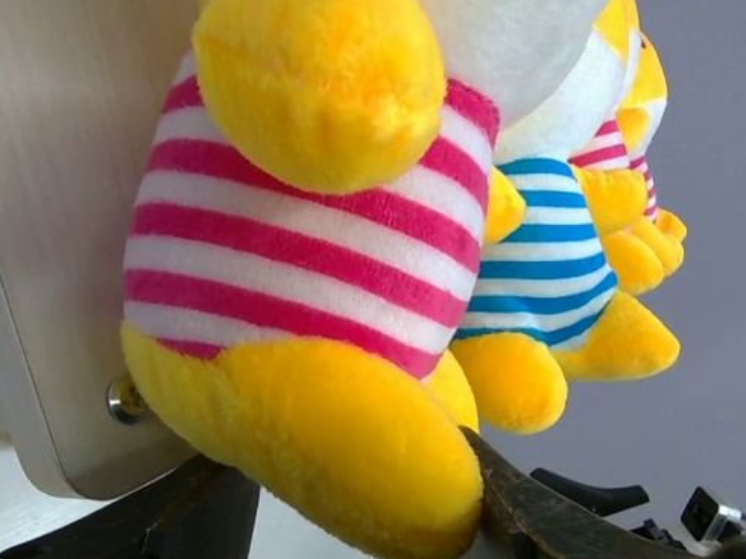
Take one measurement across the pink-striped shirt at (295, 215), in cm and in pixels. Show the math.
Actual size ≈ 6.5 cm
Endpoints: (137, 199), (481, 235)
Size in the image = √((481 - 137)² + (235 - 199)²) = 346 px
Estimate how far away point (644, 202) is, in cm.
25.2
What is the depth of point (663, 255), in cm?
32.0
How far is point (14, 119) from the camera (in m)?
0.111
